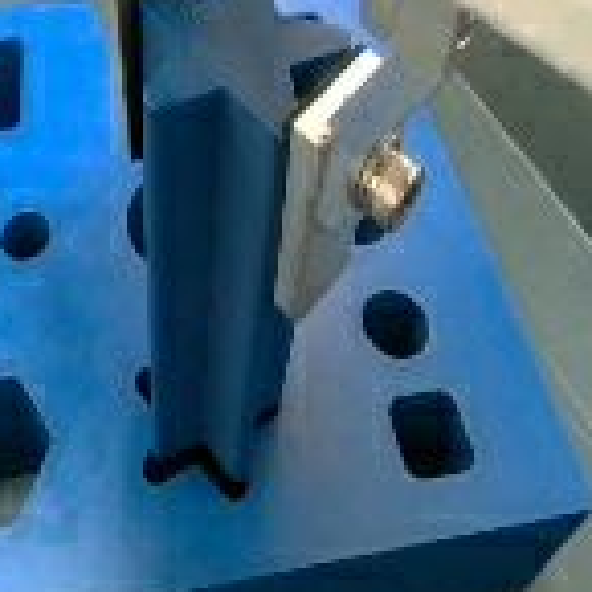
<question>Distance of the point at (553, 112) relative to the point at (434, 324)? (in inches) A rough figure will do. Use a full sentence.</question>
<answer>A string stretched from the point at (434, 324) to the point at (553, 112) would measure 6 inches.</answer>
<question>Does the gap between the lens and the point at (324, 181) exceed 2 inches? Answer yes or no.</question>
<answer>Yes</answer>
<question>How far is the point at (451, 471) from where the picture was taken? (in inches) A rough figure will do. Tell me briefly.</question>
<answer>The depth at the point at (451, 471) is 9 inches.</answer>
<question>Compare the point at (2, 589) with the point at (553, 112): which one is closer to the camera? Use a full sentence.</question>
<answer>Measured from the camera, the closer of the point at (2, 589) and the point at (553, 112) is the point at (2, 589).</answer>
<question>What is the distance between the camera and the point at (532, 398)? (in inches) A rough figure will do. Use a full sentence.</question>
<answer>The camera sees the point at (532, 398) at a depth of 9 inches.</answer>
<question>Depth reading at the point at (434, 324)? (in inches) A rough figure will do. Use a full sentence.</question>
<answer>Along the camera's viewing axis, the point at (434, 324) is 9 inches out.</answer>
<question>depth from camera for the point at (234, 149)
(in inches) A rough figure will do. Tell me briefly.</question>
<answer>The point at (234, 149) sits 5 inches from the camera.</answer>
